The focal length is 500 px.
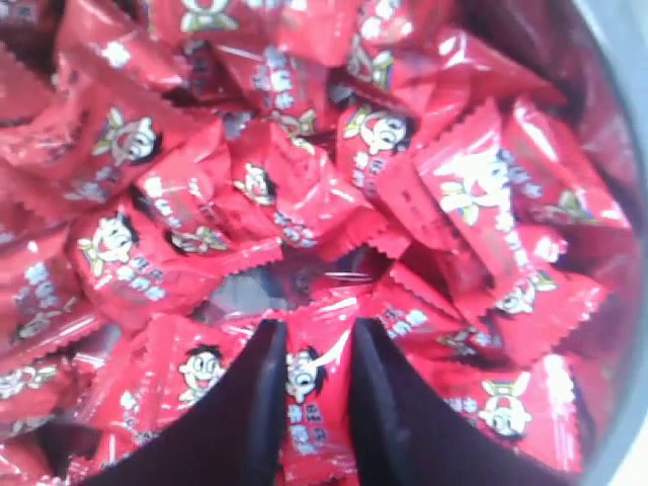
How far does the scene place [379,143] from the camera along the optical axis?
0.114m

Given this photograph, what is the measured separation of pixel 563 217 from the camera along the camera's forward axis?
0.113m

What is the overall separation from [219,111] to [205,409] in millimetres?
71

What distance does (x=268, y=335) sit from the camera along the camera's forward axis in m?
0.105

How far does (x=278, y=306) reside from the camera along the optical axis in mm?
143

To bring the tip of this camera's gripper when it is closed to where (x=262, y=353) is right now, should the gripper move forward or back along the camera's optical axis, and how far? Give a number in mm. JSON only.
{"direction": "back", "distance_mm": 24}

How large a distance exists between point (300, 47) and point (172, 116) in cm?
3.3

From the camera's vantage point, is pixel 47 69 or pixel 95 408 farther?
pixel 95 408

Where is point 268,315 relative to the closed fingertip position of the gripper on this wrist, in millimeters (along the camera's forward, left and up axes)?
(1, 12, 9)

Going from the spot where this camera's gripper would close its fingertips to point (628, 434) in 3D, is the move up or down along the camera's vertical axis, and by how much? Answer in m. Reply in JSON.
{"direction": "down", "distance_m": 0.021}

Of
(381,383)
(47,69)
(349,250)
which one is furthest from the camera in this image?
(349,250)

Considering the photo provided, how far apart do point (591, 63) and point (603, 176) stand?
27 millimetres

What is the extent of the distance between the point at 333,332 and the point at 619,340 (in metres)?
0.071

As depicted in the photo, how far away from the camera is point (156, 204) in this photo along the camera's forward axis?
0.121 meters

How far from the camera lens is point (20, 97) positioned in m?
0.106

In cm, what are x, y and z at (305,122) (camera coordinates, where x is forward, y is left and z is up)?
(11.8, 0.4, 2.4)

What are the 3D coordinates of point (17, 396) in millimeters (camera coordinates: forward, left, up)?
(123, 74, -42)

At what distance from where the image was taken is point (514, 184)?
113mm

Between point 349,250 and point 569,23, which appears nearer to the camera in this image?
point 569,23

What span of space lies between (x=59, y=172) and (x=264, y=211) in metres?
0.046

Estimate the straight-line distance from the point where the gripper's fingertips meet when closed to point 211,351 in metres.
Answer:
0.031

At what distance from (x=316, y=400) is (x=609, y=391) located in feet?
0.251

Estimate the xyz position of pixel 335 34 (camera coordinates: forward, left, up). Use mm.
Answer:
(100, -3, 37)

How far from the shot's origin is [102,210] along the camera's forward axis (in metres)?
0.122

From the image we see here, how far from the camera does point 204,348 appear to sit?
5.21 inches

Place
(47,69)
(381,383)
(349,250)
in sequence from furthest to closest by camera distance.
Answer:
(349,250), (47,69), (381,383)

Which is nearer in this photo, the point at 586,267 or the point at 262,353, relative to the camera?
the point at 262,353
